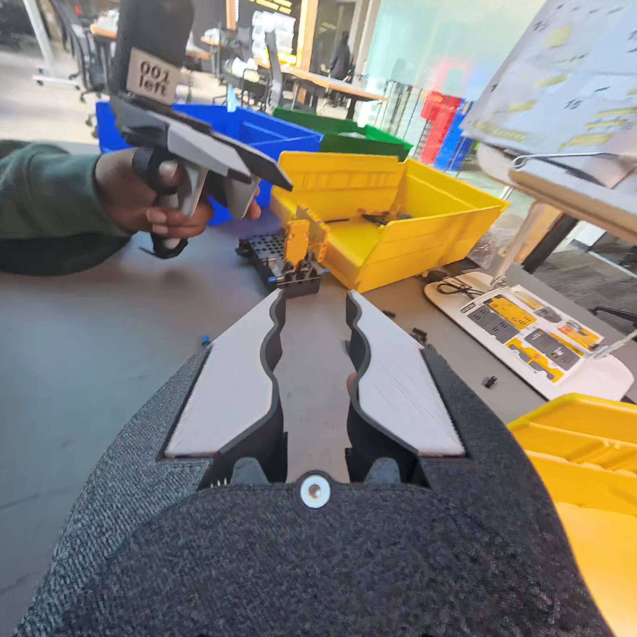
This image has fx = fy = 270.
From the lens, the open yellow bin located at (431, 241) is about 34.1 cm away.
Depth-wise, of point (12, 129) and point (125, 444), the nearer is point (125, 444).
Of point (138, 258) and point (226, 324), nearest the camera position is point (226, 324).
